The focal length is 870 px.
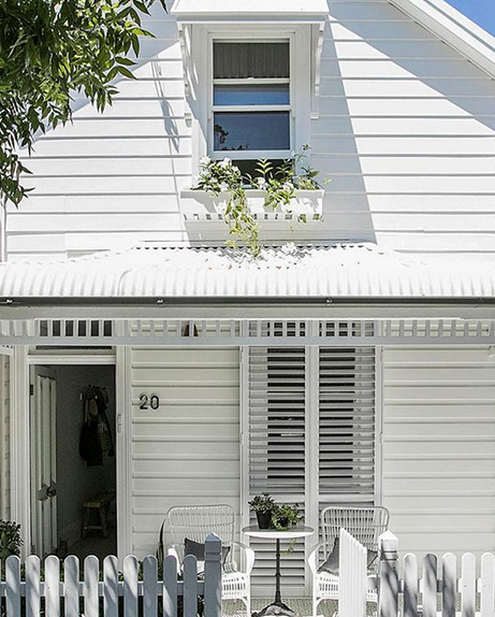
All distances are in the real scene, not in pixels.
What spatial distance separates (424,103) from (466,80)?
0.58 metres

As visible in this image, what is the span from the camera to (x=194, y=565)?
5.78 m

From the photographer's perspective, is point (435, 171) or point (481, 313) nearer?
point (481, 313)

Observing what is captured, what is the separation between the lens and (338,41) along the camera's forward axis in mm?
10310

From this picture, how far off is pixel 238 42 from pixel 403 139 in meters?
2.25

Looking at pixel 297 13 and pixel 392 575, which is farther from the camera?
pixel 297 13

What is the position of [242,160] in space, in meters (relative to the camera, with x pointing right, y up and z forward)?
(-0.06, 1.73, 10.13)

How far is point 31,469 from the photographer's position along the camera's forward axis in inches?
411

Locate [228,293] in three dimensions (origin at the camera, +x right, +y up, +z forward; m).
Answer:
(-0.18, 0.14, 8.34)

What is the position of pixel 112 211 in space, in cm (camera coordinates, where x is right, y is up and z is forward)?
(-160, 115, 1030)

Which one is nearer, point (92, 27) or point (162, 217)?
point (92, 27)

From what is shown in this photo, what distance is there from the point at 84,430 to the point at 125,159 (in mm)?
5533

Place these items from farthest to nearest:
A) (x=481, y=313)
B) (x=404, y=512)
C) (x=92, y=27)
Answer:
(x=404, y=512) > (x=481, y=313) > (x=92, y=27)

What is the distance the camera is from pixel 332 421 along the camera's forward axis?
10.0 m

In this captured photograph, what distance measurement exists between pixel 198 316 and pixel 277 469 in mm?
2626

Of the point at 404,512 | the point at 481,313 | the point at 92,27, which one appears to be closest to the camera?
the point at 92,27

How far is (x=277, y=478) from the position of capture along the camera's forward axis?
10.00 metres

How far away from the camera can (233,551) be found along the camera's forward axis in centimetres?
984

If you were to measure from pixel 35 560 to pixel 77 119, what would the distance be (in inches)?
238

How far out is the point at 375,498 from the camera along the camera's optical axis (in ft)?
32.4

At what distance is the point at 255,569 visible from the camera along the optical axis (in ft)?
32.5

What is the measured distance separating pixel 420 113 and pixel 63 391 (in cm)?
665

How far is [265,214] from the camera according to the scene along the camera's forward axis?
9645 millimetres
